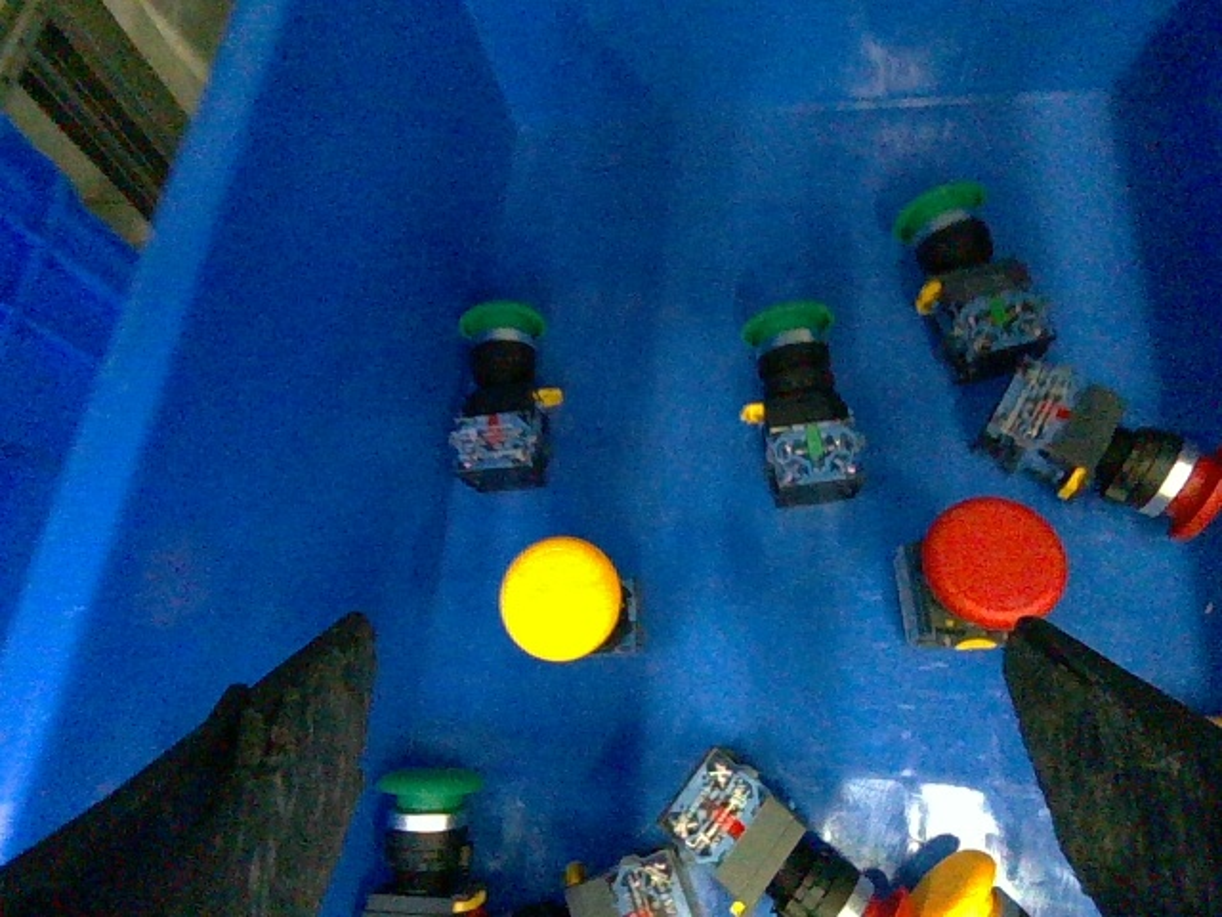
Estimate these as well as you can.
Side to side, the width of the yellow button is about 38 mm.
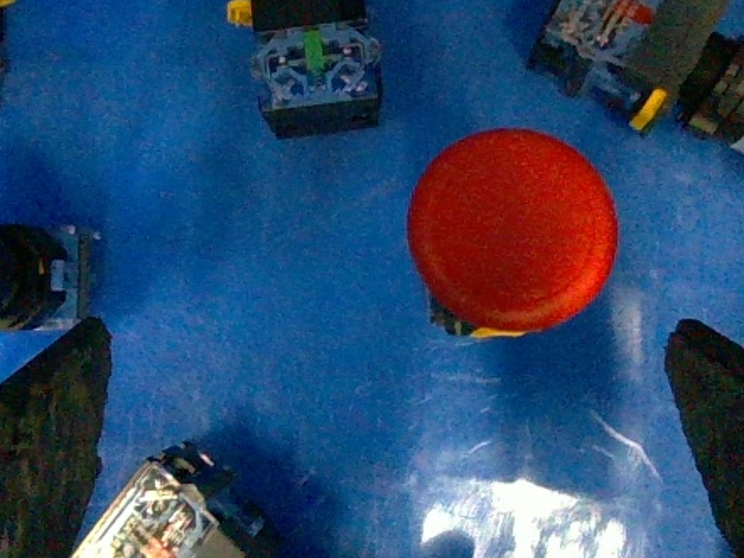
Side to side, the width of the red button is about 36 mm.
